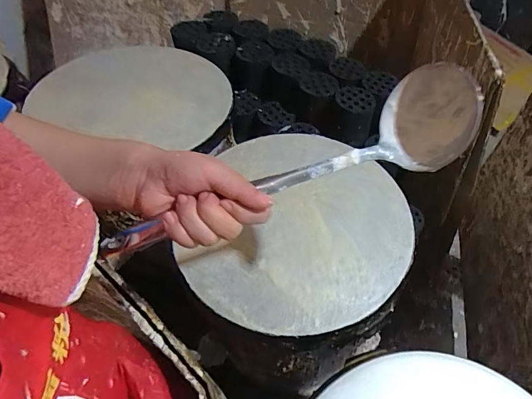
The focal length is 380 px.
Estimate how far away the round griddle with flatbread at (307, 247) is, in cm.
62.2
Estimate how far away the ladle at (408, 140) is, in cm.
32.6
